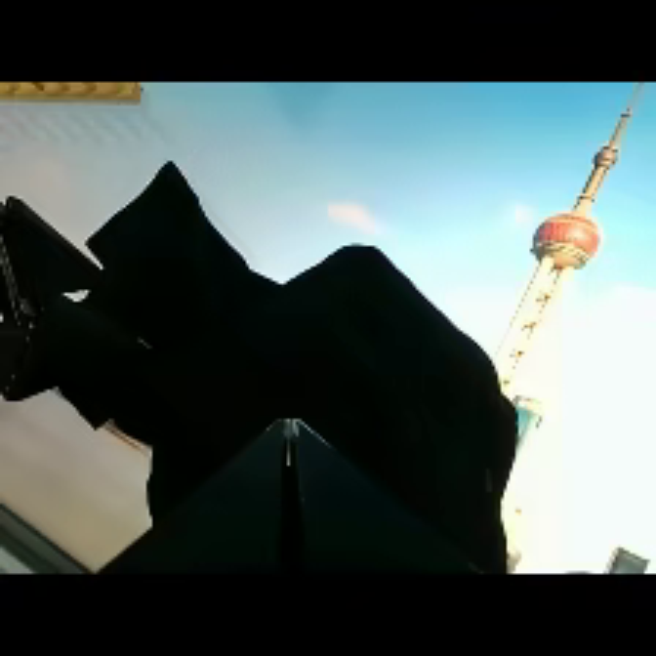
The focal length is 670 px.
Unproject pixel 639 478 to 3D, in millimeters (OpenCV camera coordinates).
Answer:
(242, 79, 460)

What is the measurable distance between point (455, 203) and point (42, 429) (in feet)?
1.469

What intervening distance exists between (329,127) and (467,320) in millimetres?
236

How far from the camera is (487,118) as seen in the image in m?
0.588

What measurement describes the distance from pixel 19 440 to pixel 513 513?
47.3 centimetres

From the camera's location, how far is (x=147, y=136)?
28.46 inches

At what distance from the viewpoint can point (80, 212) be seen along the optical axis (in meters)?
0.730

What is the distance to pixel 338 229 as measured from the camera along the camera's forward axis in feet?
1.992

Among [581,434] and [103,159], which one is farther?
[103,159]

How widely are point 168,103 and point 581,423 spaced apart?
52.4 cm

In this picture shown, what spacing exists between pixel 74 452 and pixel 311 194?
33.4 centimetres

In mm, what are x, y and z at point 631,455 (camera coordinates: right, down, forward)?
(240, 64, 466)

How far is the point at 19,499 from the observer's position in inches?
25.91

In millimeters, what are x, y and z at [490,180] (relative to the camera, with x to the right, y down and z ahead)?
(175, -156, 573)

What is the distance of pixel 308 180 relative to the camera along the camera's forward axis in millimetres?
632

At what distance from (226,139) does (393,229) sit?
8.32 inches

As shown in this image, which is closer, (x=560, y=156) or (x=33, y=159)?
(x=560, y=156)

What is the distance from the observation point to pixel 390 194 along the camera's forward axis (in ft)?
1.964

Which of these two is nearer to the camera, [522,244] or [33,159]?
[522,244]

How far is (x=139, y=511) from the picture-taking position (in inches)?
24.01

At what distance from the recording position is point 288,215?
0.630 metres
